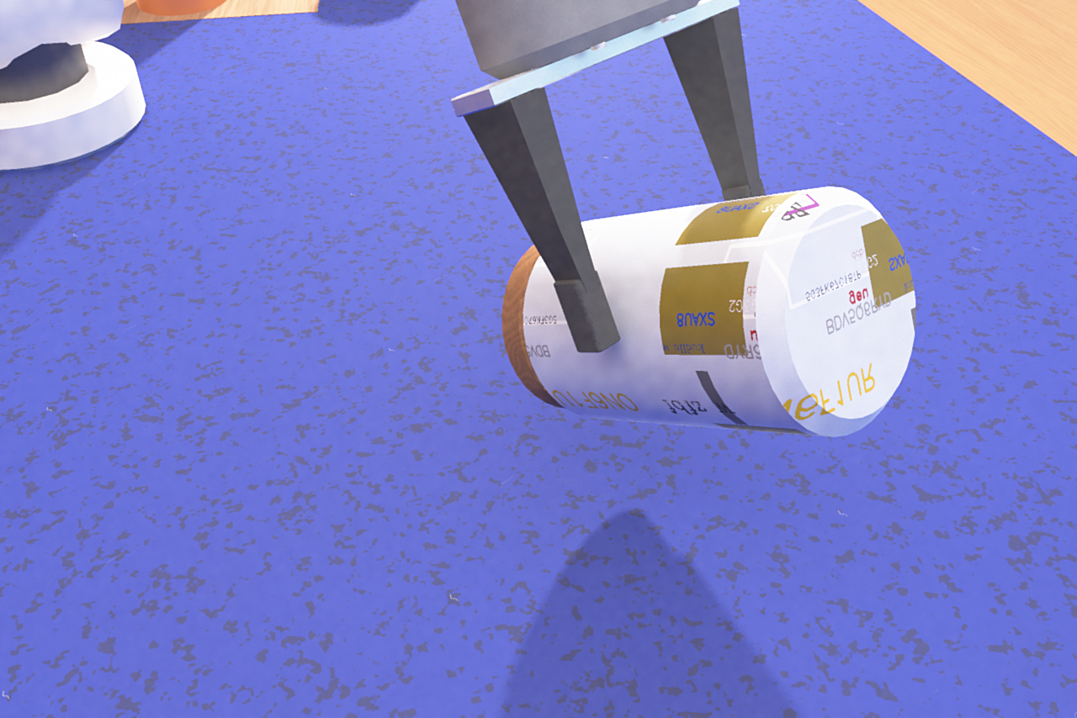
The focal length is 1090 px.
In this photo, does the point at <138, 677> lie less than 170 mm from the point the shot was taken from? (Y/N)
N

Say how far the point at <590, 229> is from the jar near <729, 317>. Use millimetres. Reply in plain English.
~94 mm

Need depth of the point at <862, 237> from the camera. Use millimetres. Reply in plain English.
The camera is 341 mm from the point at <862, 237>.

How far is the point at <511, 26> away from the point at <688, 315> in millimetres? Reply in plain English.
That's roughly 104 mm.

